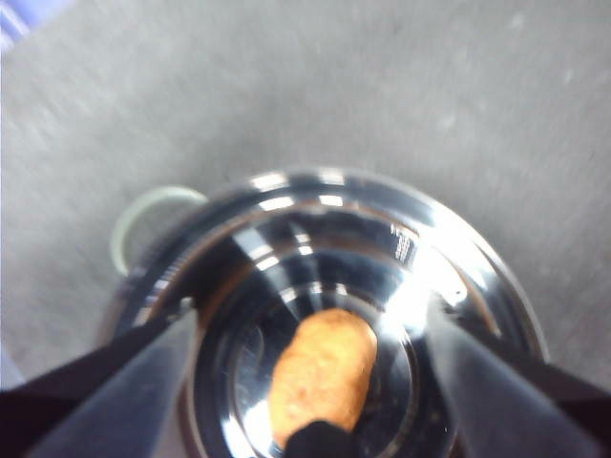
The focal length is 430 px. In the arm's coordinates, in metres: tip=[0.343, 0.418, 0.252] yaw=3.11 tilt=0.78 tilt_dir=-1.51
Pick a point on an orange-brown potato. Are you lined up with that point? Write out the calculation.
Orange-brown potato: pixel (324, 378)
Going straight down, the gripper lands at: (331, 362)
Error right in the image: about -0.005 m
Error up in the image: about -0.009 m
Image right, in the arm's axes = (cos(yaw), sin(yaw)) = (cos(3.11), sin(3.11)) = (-1.000, 0.032)
Image up, in the arm's axes = (-sin(yaw), cos(yaw)) = (-0.032, -1.000)
Move = error right * image right + error up * image up = -0.005 * (-1.000, 0.032) + (-0.009) * (-0.032, -1.000) = (0.005, 0.009) m
Goal = tip + move = (0.343, 0.418) + (0.005, 0.009) = (0.348, 0.427) m
Distance to move = sqrt(0.005^2 + 0.009^2) = 0.010 m
Lined up (within 0.02 m)? 0.010 < 0.02, so yes
